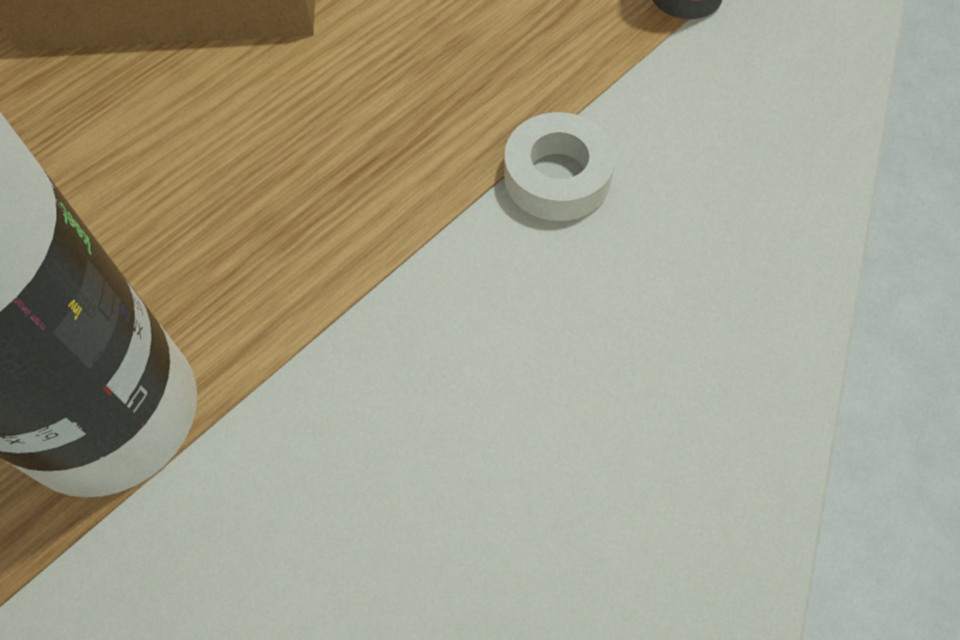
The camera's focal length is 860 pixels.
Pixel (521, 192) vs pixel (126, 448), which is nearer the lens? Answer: pixel (126, 448)
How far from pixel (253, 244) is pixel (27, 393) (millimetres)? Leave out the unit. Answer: 176
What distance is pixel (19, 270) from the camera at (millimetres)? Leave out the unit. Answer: 269
